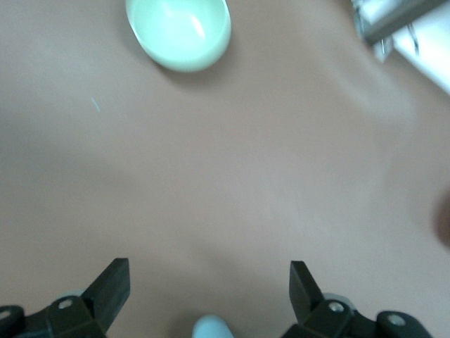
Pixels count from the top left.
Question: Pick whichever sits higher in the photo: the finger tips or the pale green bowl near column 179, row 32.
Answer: In the photo, the pale green bowl near column 179, row 32 appears higher than the finger tips.

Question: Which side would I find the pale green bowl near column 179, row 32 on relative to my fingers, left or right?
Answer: Hmm, left.

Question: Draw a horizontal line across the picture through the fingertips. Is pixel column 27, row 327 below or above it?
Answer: Pixel column 27, row 327 appears below the fingertips in the picture.

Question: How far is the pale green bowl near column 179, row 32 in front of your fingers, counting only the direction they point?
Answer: About 10.5 in, forward only.

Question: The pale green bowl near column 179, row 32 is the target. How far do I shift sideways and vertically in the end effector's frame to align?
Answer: Shift 2.4 in to the left and 9.9 in up.

